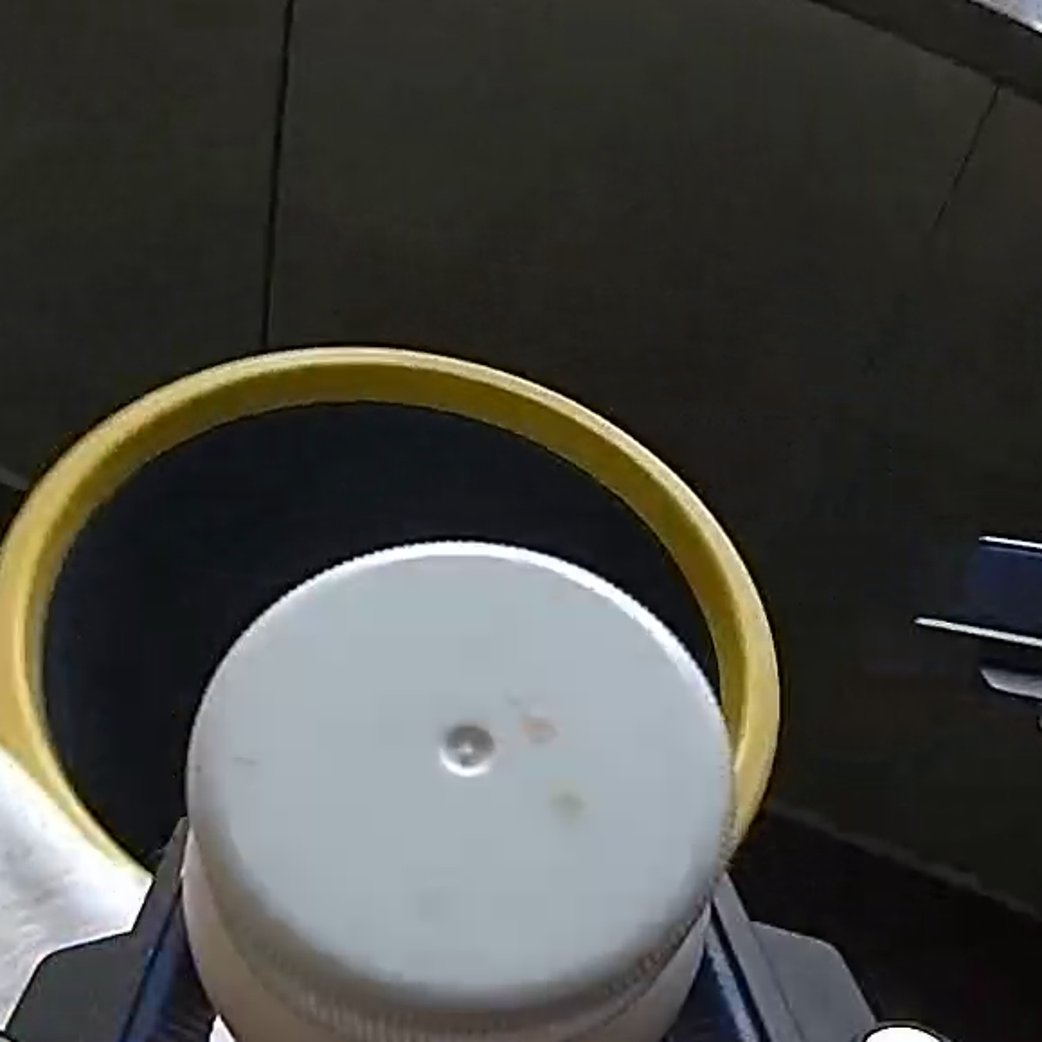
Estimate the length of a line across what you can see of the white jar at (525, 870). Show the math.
True size ~ 3.8 cm
Endpoints: (185, 853), (715, 881)
Size in pixels = sqrt((715 - 185)**2 + (881 - 853)**2) = 531 px
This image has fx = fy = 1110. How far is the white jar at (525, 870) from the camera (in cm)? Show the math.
Depth = focal length * true size / size in pixels = 1110 * 3.8 / 531 = 7.9 cm
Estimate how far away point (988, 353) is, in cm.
58.9
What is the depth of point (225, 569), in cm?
39.5
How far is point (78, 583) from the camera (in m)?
0.335
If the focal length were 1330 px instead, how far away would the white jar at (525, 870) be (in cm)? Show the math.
Depth = focal length * true size / size in pixels = 1330 * 3.8 / 531 = 9.5 cm
